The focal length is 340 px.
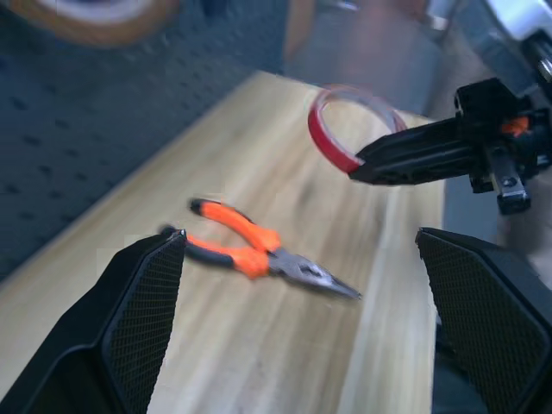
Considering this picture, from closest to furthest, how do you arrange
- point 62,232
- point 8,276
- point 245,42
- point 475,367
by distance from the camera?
point 475,367, point 8,276, point 62,232, point 245,42

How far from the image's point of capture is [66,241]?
0.257 meters

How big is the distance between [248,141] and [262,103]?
0.298 ft

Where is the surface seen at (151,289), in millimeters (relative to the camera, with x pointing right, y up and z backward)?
(-28, -18, -76)

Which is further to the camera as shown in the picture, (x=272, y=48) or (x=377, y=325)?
(x=272, y=48)

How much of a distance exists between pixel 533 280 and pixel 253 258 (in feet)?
0.662

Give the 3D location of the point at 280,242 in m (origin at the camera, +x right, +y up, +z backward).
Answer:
(0.003, -0.026, -0.270)

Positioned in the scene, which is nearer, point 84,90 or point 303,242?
point 84,90

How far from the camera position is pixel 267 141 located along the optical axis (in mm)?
391

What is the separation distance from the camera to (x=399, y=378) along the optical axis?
219mm

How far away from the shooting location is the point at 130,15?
0.197m

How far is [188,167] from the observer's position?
0.339 meters

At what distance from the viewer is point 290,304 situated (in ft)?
0.810

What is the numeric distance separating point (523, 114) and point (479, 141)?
2.3 centimetres

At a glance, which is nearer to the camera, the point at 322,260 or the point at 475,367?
the point at 475,367

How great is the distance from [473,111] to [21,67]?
0.251 metres

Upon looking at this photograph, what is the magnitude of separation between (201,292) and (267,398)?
0.084 m

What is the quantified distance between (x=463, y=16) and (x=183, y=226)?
23.3 centimetres

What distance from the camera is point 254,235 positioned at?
27.4cm

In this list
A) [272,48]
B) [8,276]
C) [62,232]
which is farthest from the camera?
[272,48]

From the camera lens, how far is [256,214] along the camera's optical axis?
1.003 feet

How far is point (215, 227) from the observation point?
0.290 metres

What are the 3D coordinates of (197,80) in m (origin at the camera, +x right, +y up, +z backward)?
(-0.086, 0.142, -0.372)
